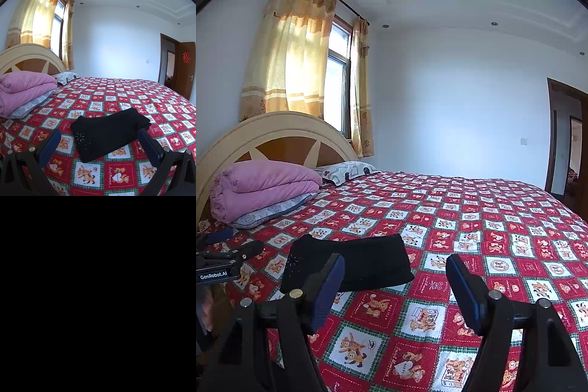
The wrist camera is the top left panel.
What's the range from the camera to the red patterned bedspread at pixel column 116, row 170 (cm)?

19.3

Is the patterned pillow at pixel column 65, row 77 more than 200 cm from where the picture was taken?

no

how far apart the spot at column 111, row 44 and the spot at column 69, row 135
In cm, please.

244.4

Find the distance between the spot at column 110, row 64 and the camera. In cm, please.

234.2

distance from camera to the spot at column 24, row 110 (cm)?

35.3

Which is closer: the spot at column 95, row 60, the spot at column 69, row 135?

spot at column 69, row 135

